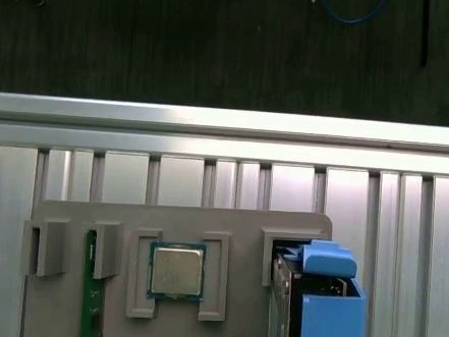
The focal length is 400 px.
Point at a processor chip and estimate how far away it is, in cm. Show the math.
Location: (175, 263)
Opposite edges: (175, 298), (178, 243)
Size in the image = sqrt((178 - 175)^2 + (298 - 243)^2) = 55 px
True size ≈ 3.6 cm
Distance from the camera = focal length * true size / size in the image = 400 * 3.6 / 55 = 26.2 cm
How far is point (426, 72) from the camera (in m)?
1.14
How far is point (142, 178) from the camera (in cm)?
28.3
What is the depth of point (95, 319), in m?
0.26
